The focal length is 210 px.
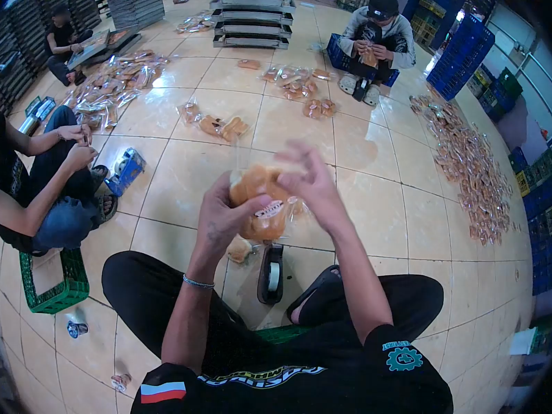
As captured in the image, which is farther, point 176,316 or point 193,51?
point 193,51

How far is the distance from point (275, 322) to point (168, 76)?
4.886 ft

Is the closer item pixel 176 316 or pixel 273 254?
pixel 176 316

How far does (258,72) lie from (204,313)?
4.320 feet

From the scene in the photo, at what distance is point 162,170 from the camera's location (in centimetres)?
80.4

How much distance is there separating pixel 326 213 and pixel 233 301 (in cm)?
53.7

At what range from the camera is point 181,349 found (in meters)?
0.256

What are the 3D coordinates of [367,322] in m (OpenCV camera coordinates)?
(0.170, 0.212, 0.321)

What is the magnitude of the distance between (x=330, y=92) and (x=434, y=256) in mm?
1154

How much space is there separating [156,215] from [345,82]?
1.376 metres

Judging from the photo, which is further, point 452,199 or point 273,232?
point 452,199

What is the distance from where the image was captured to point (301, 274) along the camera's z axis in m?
0.748

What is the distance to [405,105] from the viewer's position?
51.67 inches

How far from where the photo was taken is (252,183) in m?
0.303

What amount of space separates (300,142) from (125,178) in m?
0.762

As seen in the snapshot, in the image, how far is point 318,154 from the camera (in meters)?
0.325

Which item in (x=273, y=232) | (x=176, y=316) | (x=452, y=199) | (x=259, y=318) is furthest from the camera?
(x=452, y=199)

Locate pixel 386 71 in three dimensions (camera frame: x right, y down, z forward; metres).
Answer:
(0.770, -0.908, 1.081)

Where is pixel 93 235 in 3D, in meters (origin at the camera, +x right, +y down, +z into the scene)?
(-0.772, 0.125, 0.645)

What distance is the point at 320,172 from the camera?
1.034 feet

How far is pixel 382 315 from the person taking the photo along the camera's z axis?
1.048 ft

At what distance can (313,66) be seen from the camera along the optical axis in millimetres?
1273

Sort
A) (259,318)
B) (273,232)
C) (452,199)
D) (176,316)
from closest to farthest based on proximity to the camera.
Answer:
(176,316) → (273,232) → (259,318) → (452,199)
